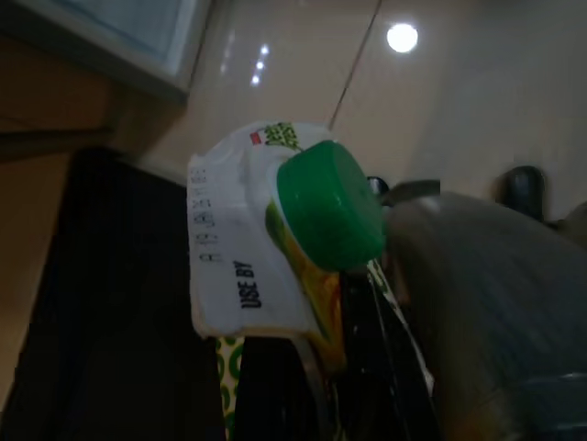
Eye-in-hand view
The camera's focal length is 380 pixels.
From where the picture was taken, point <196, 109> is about 26in away.
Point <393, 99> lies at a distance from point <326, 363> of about 24in.
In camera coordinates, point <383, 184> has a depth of 25in.
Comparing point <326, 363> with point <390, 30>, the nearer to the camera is point <326, 363>.
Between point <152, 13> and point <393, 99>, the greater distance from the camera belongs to point <393, 99>.
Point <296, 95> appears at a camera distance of 25in.
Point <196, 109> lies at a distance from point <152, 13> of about 7in.
